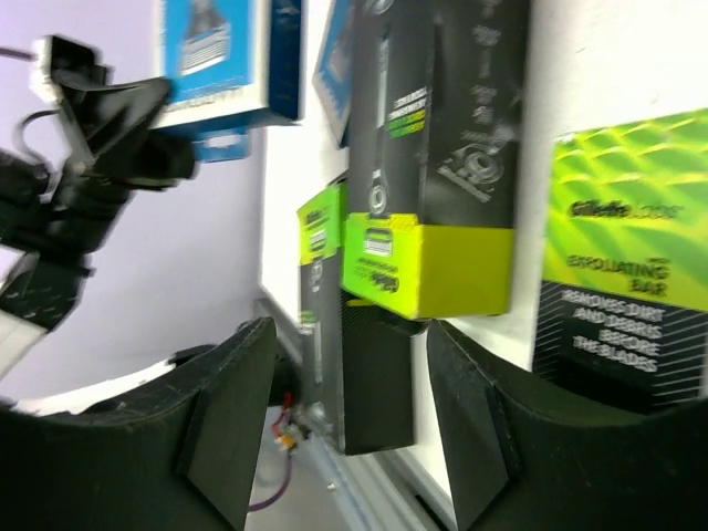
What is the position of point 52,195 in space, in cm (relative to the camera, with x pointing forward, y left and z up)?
(37.8, 26.2, 6.0)

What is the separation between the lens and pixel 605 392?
10.9 cm

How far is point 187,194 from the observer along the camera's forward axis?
784mm

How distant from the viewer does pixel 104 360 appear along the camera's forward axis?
2.548 feet

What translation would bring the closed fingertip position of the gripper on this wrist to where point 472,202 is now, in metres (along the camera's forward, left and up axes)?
(0.050, -0.058, 0.047)

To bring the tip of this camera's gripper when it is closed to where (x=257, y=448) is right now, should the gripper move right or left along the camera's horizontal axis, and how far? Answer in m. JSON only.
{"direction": "left", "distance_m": 0.024}

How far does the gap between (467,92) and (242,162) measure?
2.232 feet

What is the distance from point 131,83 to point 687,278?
1.119ft

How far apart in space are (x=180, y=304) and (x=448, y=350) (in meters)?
0.78

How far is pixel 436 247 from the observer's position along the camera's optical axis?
0.646 ft

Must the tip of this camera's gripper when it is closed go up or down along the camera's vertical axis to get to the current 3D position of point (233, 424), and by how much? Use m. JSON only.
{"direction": "down", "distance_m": 0.018}

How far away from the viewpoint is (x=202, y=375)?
0.09m

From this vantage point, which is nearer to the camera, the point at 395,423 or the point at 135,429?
the point at 135,429

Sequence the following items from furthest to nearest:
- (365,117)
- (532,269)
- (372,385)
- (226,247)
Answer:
(226,247) > (372,385) > (365,117) > (532,269)

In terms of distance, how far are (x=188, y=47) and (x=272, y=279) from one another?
480 mm

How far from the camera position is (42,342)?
0.73 meters

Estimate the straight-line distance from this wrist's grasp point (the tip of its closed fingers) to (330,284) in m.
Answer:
0.16

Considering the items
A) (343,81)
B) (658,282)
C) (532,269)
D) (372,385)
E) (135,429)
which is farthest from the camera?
(343,81)

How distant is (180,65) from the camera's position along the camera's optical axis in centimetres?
29.2

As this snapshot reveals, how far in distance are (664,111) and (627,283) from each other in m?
0.08

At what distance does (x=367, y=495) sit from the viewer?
36.9 cm

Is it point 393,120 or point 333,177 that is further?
point 333,177

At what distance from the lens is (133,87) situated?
305 mm

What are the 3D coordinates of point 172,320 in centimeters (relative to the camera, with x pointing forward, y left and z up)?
(81.1, 33.6, -10.5)

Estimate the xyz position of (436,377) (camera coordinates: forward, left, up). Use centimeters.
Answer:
(12.7, -2.5, -3.3)

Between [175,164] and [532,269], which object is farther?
[175,164]

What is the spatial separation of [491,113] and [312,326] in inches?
8.09
